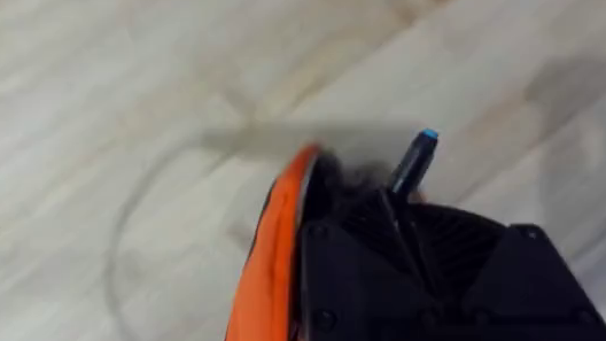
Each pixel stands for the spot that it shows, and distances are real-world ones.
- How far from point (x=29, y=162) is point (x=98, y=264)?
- 0.092 metres
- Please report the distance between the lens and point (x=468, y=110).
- 0.339 metres
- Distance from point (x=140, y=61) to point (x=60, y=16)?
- 0.071 metres
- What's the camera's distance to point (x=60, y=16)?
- 0.324 metres
